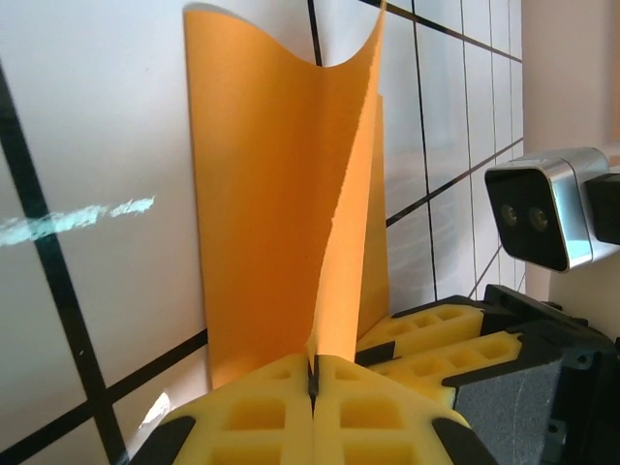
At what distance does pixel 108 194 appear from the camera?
7.9 centimetres

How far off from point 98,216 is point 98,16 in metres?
0.04

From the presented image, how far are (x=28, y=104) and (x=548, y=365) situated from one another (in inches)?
5.87

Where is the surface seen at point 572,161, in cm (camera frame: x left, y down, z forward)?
(-9.1, -2.5, 13.1)

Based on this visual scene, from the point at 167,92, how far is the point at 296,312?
0.07 m

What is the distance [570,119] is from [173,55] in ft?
1.93

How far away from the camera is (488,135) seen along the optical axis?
0.36 metres

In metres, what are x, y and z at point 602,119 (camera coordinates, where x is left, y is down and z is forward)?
(-0.389, -0.153, 0.503)

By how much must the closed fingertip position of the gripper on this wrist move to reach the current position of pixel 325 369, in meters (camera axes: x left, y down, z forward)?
(-0.002, -0.005, -0.012)

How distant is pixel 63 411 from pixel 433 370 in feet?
0.36

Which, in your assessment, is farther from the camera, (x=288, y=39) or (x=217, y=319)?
(x=288, y=39)

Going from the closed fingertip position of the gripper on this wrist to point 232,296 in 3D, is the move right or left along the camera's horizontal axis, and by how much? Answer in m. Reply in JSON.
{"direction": "left", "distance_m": 0.022}

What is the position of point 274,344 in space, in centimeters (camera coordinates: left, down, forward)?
(1.0, 3.4, 11.8)

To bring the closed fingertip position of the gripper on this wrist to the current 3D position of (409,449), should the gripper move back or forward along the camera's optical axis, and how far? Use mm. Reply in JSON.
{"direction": "back", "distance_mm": 36}

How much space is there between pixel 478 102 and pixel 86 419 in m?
0.35

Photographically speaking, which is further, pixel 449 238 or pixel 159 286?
pixel 449 238

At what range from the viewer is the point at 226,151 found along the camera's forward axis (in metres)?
0.10

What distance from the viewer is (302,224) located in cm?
12.8

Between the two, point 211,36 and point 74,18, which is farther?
point 211,36

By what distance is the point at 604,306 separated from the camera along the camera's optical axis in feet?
0.47

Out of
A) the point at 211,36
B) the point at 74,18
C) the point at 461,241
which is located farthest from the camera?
the point at 461,241

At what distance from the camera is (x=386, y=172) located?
0.18 metres

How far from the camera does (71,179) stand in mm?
74

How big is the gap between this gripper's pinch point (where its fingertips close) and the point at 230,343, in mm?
26

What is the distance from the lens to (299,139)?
4.98 inches

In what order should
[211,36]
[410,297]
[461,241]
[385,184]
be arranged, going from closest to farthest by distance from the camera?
[211,36], [385,184], [410,297], [461,241]

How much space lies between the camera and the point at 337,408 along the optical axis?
0.07m
